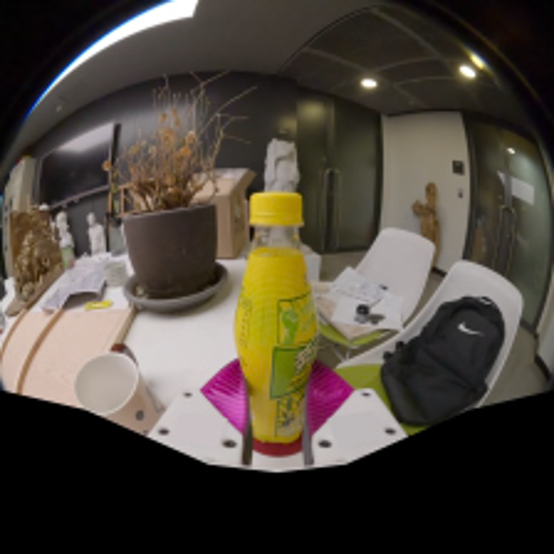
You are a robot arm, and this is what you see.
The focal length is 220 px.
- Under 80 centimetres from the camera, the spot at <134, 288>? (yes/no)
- yes
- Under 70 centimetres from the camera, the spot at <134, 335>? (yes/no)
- yes
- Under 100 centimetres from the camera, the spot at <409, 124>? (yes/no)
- no
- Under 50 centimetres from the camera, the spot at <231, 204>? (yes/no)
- no
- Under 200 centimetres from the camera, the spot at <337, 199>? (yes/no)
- no
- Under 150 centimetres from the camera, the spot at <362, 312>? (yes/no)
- yes
